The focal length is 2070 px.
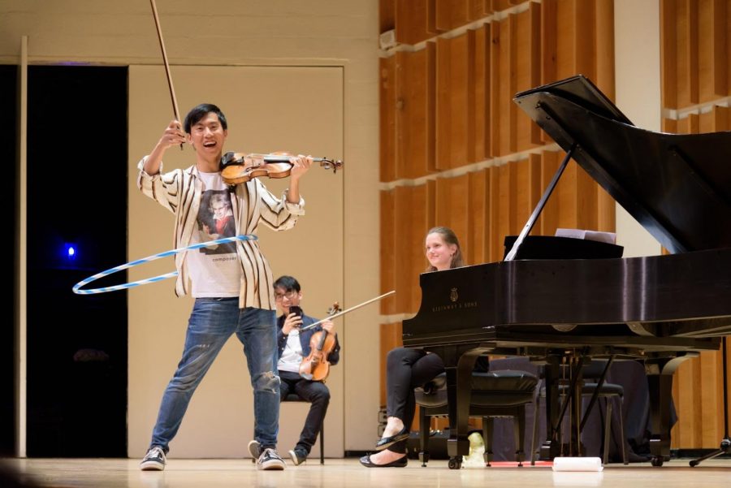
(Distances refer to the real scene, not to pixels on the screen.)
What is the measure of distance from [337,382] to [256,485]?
35.7 feet

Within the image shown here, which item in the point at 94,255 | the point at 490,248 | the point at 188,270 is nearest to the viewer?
the point at 188,270

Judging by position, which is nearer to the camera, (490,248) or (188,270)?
(188,270)

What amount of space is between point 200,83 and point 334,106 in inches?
44.3

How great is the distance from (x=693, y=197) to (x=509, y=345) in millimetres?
961

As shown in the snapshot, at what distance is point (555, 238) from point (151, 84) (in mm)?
9243

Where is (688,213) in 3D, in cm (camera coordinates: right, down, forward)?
(124, -12, 797)

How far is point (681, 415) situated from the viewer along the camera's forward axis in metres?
12.9

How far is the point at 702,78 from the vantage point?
42.9 feet

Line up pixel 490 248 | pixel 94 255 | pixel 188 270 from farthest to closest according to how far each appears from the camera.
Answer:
pixel 94 255, pixel 490 248, pixel 188 270

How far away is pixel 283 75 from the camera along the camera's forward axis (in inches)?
679

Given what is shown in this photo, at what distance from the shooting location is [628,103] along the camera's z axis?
1367cm

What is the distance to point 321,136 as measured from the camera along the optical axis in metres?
17.1

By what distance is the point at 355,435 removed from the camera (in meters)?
16.7

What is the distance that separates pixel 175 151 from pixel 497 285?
9.41m

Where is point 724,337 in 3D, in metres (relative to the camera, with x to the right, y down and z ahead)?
(1.68, 0.44, 9.73)

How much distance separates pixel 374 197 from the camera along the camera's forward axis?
56.2 feet

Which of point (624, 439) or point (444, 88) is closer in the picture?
point (624, 439)

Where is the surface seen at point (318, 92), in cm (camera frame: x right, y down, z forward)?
(-39, -125, 1720)

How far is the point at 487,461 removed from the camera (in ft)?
37.1

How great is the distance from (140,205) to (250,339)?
8708 mm

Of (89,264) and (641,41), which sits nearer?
(641,41)

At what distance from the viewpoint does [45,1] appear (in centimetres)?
1709
